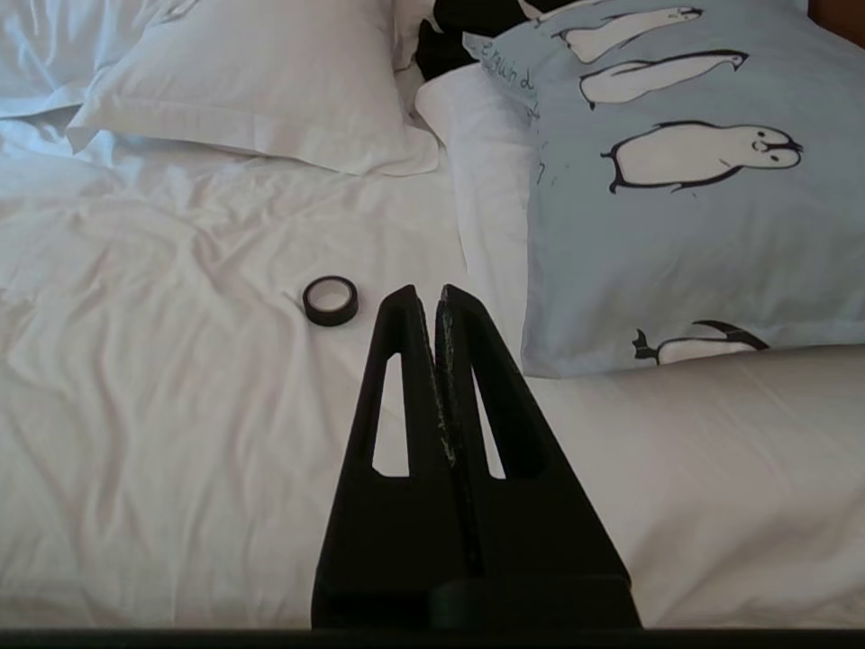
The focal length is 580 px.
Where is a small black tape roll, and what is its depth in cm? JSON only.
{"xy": [323, 316], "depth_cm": 56.8}
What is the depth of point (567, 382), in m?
0.414
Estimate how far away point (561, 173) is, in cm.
45.2
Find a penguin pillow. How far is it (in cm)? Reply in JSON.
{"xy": [748, 187], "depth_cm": 37.0}
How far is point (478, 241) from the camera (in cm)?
61.3
